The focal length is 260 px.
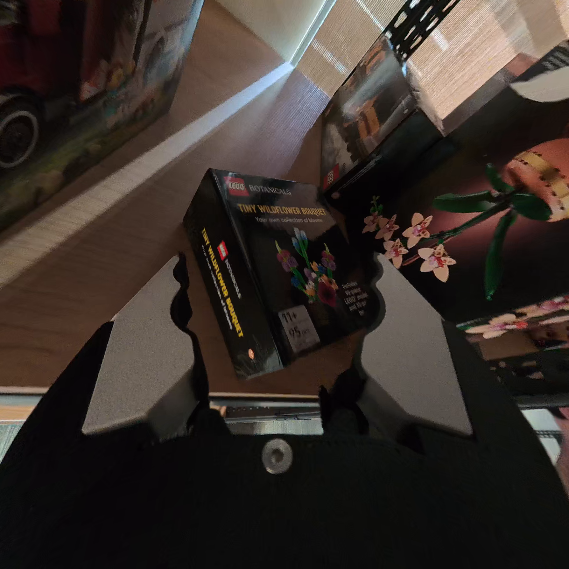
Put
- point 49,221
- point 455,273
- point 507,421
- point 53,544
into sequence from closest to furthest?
1. point 53,544
2. point 507,421
3. point 49,221
4. point 455,273

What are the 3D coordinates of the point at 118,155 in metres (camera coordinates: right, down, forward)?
(-0.131, -0.102, 0.195)

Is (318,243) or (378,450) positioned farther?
(318,243)

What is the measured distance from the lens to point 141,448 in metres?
0.056

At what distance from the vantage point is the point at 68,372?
6.9 centimetres

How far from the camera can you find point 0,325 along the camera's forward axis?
4.78 inches

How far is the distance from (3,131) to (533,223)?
0.301 meters

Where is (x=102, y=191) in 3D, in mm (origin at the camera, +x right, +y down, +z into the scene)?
(-129, -66, 177)

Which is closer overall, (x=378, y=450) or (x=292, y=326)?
(x=378, y=450)

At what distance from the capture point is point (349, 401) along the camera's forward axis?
6.08 inches

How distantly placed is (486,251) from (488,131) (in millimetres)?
115

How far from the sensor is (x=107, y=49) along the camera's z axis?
0.119 metres

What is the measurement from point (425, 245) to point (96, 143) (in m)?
0.278

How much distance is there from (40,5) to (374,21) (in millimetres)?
586

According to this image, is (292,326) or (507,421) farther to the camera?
(292,326)

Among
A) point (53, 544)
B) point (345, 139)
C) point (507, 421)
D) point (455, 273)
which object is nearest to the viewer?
point (53, 544)

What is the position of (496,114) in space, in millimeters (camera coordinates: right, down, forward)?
(187, -151, 227)

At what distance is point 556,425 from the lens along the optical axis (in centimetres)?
31.5

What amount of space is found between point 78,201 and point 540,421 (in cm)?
52.0

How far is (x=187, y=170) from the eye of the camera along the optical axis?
0.232m

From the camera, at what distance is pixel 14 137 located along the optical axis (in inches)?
4.06

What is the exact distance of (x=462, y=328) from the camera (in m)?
0.217

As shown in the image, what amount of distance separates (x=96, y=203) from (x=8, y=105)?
84 mm
